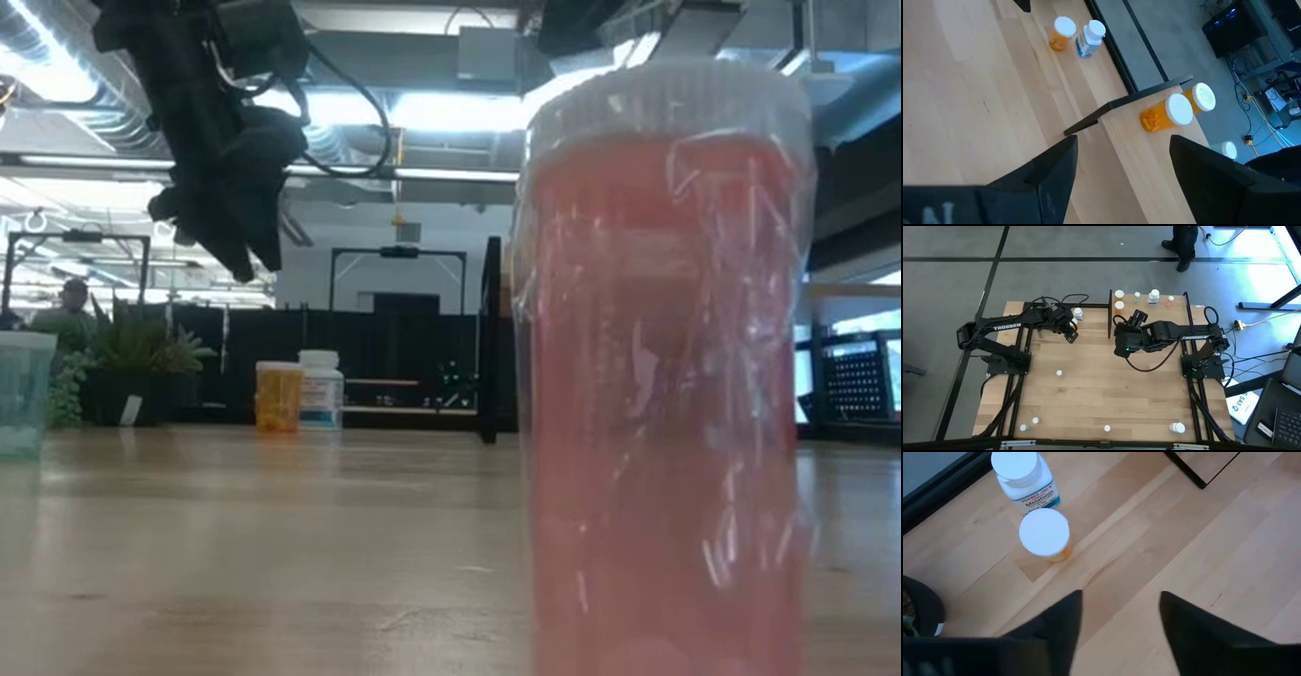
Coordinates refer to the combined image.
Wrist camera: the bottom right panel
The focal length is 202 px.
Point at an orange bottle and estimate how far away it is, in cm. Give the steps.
Pixel: (1045, 536)
Edge pixels: (1019, 537), (1069, 533)
Size in pixels = √((1069 - 1019)² + (537 - 533)²) = 50 px
Physical size ≈ 4.5 cm
Distance from the camera = focal length × physical size / size in pixels = 202 × 4.5 / 50 = 18.2 cm
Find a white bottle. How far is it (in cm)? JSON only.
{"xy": [1024, 478], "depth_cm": 17.3}
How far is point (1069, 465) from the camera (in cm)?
25.9
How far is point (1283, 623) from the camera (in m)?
0.250
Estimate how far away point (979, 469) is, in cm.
24.2
